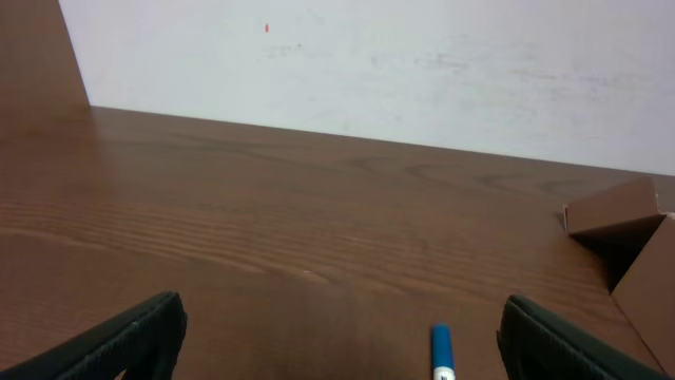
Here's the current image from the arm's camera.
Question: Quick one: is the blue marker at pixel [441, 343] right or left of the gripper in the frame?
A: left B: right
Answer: B

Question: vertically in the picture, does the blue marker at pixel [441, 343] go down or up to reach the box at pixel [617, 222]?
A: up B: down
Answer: A

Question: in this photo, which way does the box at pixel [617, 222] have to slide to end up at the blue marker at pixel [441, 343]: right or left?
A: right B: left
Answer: B

